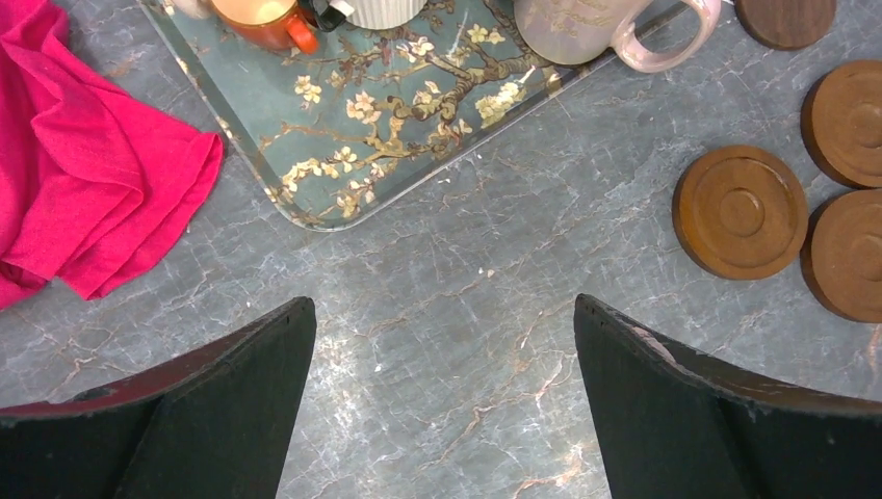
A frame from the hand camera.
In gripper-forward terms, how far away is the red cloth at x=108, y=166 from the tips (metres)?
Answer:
approximately 0.17 m
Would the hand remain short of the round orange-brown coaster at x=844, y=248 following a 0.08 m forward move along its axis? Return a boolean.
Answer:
true
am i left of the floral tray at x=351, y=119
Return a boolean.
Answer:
false
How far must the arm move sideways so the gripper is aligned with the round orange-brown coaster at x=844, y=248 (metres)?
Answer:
0.33 m to the right
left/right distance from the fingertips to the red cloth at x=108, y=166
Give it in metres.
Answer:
0.24 m to the left
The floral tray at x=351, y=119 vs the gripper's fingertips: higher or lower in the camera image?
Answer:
higher
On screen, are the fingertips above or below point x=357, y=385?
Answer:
above
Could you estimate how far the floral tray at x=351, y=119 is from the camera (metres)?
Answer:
approximately 0.34 m
